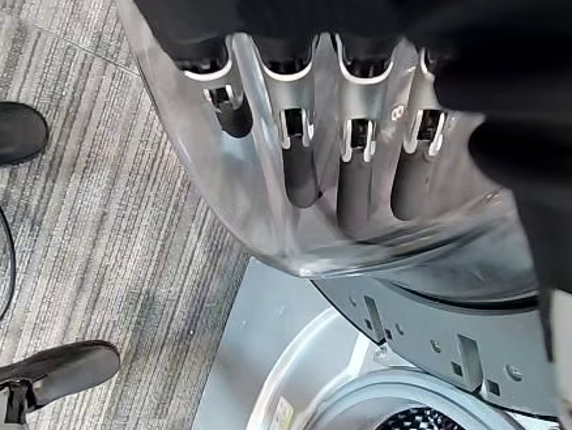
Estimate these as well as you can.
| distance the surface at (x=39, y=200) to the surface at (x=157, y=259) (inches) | 6.2 |
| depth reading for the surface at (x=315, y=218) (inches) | 7.0 |
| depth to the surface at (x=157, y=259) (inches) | 24.4 |
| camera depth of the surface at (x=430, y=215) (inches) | 7.1 |
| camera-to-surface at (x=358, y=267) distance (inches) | 8.2 |
